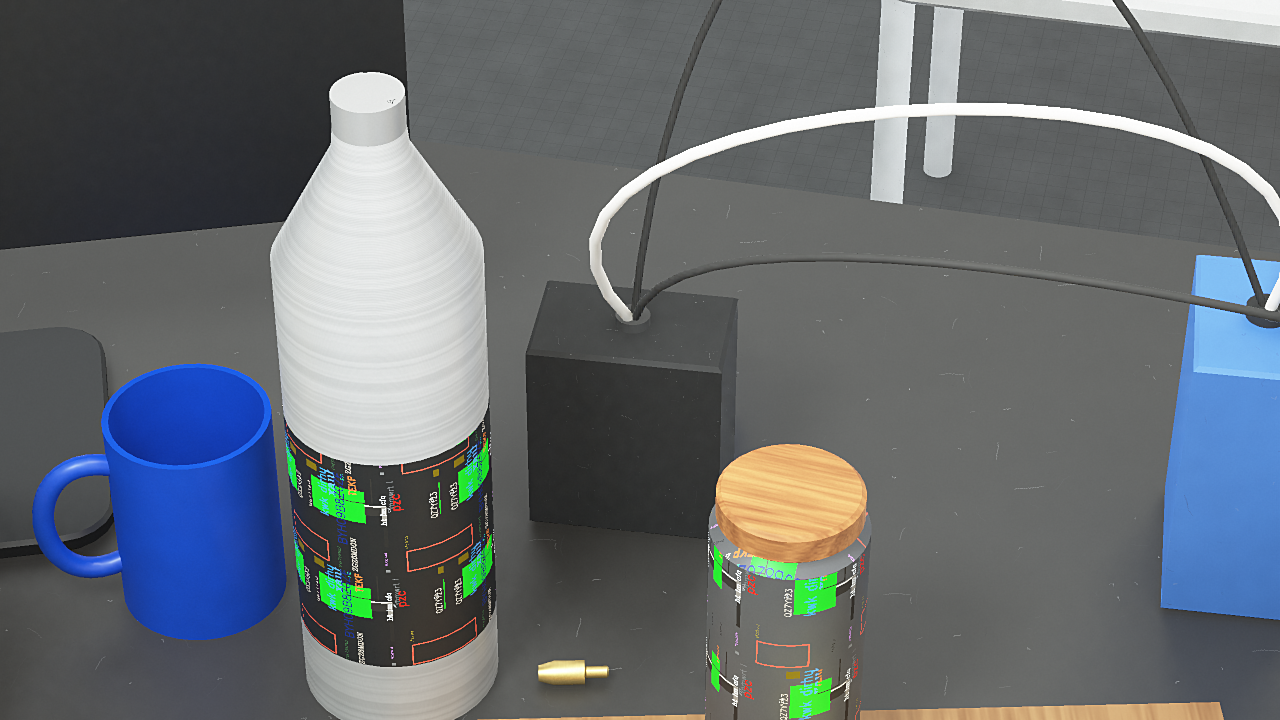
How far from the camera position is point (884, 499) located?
153.2 cm

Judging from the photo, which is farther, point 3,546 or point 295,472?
point 3,546

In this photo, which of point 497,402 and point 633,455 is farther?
point 497,402

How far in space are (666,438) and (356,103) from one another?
29.6 centimetres

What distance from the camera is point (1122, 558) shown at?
149.8cm

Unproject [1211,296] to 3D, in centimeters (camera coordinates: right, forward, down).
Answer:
(25.9, 142.2, -2.9)

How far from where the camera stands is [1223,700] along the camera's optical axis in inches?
55.96

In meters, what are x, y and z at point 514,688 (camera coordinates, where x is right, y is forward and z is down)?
(-0.057, 1.427, 0.149)

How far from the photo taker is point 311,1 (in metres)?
1.432

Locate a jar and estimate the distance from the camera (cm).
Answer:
(787, 587), 129.6 cm

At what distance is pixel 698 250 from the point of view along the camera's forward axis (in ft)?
5.560

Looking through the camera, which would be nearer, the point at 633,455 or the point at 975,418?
the point at 633,455

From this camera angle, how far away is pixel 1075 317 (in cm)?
164.8

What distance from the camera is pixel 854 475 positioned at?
4.314ft

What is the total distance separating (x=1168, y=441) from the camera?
5.142 feet

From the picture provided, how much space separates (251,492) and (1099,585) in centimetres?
40.0

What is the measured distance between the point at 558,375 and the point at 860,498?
0.208 meters

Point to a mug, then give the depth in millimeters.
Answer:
(183,516), 1406 millimeters

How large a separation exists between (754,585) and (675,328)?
0.200 m
